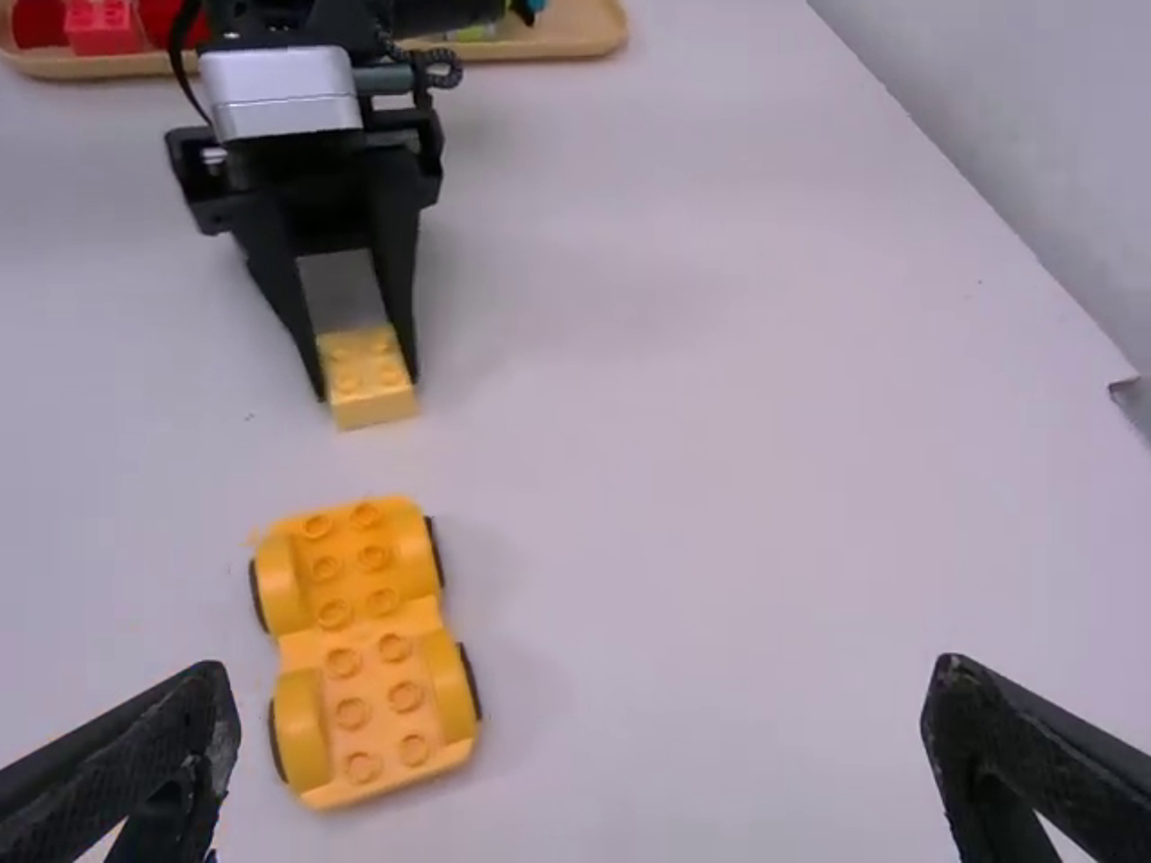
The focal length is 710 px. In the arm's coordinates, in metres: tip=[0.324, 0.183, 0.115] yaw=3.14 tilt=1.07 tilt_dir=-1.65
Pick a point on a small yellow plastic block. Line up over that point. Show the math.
Small yellow plastic block: pixel (373, 702)
Spot straight below the gripper: (522, 829)
Gap right in the image: about -0.048 m
Gap up in the image: about 0.032 m
Image right, in the arm's axes = (cos(yaw), sin(yaw)) = (cos(3.14), sin(3.14)) = (-1.000, 0.002)
Image up, in the arm's axes = (-sin(yaw), cos(yaw)) = (-0.002, -1.000)
Move = gap right * image right + gap up * image up = -0.048 * (-1.000, 0.002) + 0.032 * (-0.002, -1.000) = (0.048, -0.032) m
New position = tip + move = (0.324, 0.183) + (0.048, -0.032) = (0.372, 0.151) m
Distance to move = sqrt(0.048^2 + (-0.032)^2) = 0.058 m
Lined up already (within 0.02 m)? 0.058 >= 0.02, so no
